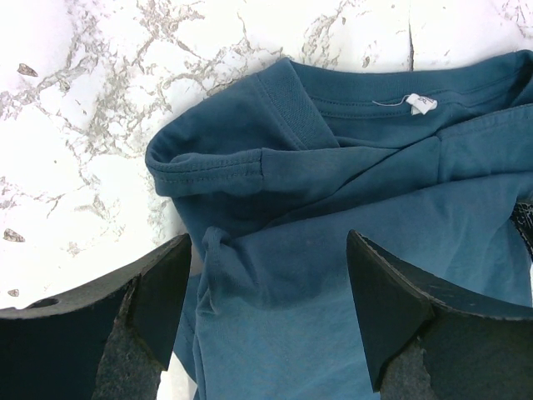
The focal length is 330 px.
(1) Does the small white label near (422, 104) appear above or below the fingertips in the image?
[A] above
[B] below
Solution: [A]
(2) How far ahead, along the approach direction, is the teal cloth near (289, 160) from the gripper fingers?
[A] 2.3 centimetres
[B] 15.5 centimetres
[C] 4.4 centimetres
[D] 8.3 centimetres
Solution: [C]
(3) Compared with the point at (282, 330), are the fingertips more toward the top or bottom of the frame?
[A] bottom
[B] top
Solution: [B]
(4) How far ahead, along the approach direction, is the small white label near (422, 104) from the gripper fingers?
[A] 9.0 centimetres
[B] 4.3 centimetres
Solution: [A]
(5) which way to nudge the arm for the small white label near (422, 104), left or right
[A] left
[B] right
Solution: [B]
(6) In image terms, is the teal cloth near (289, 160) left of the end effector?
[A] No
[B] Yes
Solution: [A]
